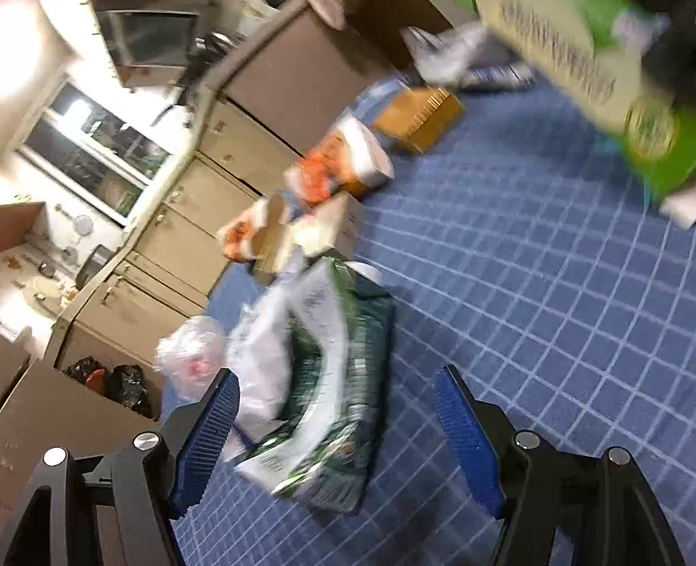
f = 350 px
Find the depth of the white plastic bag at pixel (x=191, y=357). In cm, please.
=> 25.2
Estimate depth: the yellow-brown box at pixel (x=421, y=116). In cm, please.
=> 23.1
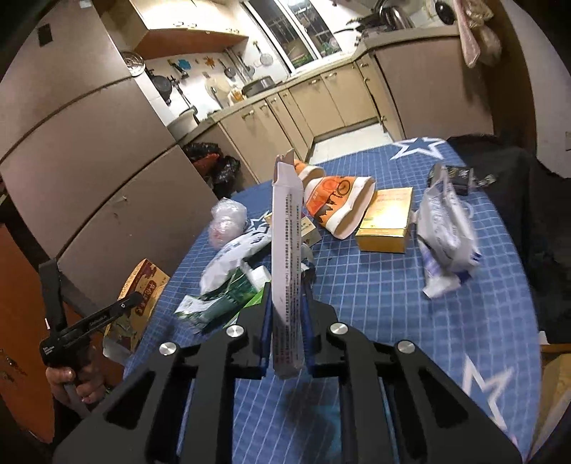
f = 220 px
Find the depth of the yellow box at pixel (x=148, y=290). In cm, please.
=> 27.5
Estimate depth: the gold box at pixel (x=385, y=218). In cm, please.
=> 22.5
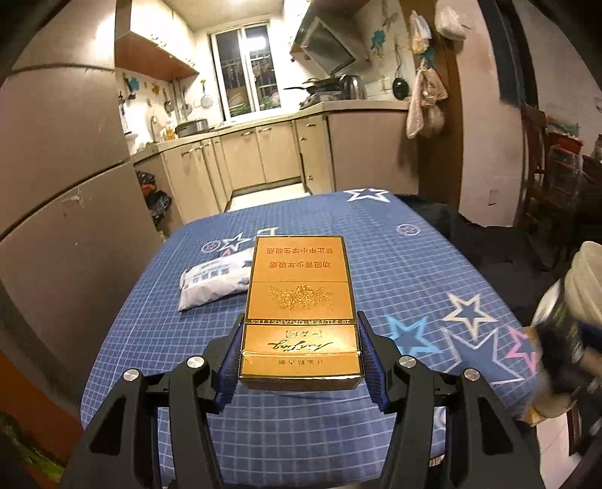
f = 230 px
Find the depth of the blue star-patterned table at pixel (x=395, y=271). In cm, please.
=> 30.3
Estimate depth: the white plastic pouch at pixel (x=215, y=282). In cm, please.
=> 30.1
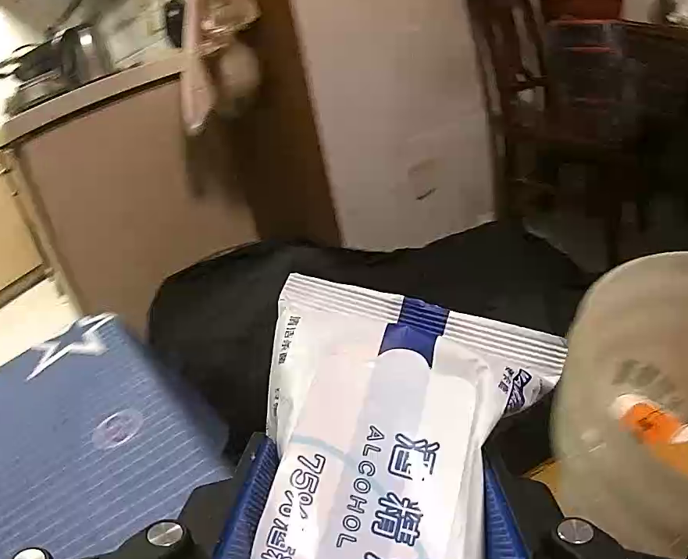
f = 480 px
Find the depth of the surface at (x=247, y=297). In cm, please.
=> 88.0
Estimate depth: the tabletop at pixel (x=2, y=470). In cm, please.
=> 32.5
